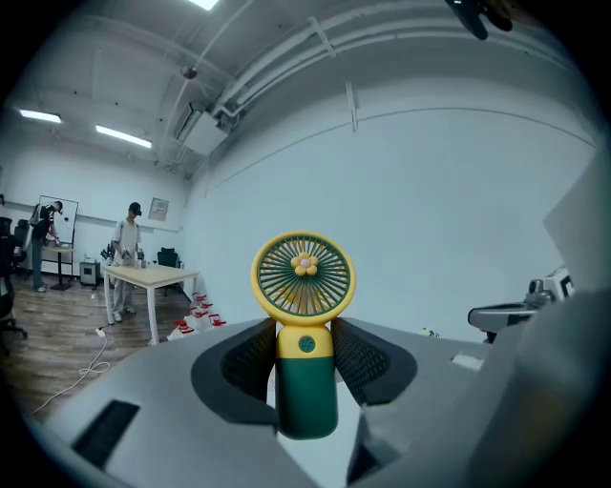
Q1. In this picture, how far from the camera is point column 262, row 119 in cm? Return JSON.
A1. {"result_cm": 163}

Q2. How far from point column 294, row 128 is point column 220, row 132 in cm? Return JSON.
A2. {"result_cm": 135}

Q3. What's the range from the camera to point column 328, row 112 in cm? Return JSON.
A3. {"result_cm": 100}

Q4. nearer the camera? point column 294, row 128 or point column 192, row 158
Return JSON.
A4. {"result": "point column 294, row 128"}

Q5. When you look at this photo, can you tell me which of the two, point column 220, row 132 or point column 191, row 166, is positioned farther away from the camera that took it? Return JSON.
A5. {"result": "point column 191, row 166"}

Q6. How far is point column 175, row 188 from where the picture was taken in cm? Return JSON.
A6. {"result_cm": 297}

